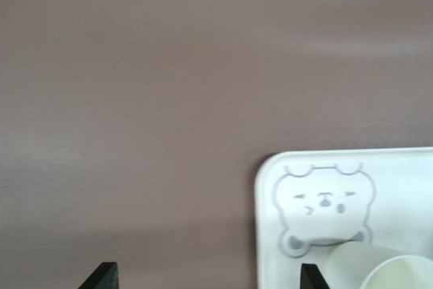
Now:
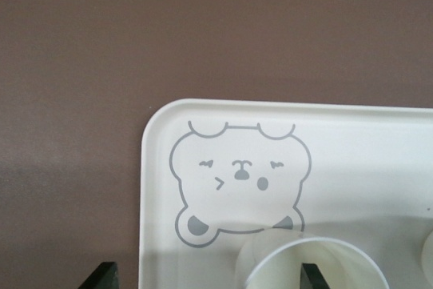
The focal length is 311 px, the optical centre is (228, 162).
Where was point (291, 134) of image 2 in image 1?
[360, 170]
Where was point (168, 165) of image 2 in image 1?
[271, 199]
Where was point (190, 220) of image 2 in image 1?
[290, 238]
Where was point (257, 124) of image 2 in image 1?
[334, 164]
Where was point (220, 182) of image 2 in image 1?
[310, 210]
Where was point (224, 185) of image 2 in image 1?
[313, 211]
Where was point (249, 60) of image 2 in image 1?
[325, 116]
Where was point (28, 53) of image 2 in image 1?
[162, 122]
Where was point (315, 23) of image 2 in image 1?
[373, 83]
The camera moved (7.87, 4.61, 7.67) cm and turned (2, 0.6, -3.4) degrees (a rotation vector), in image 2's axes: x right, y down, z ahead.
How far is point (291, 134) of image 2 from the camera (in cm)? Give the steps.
In image 1: (360, 170)
Lens distortion: small
With the camera's turn undone = (360, 170) rotated by (-2, -0.6, 3.4) degrees = (355, 189)
Disparity in x = 355 - 291 = 64 px
Pixels from centre = 355 - 228 = 127 px
Depth = (focal length · move right - pixels from centre · move ahead) / disparity = (311 · 7.87 - 127 · 7.67) / 64 = (2447.57 - 974.09) / 64 = 1473.48 / 64 = 23.0 cm
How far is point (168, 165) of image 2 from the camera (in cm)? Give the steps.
In image 1: (271, 199)
Lens distortion: small
With the camera's turn undone = (271, 199) rotated by (-2, -0.6, 3.4) degrees = (265, 212)
Disparity in x = 265 - 168 = 97 px
Pixels from centre = 265 - 228 = 37 px
Depth = (focal length · move right - pixels from centre · move ahead) / disparity = (311 · 7.87 - 37 · 7.67) / 97 = (2447.57 - 283.79) / 97 = 2163.78 / 97 = 22.3 cm
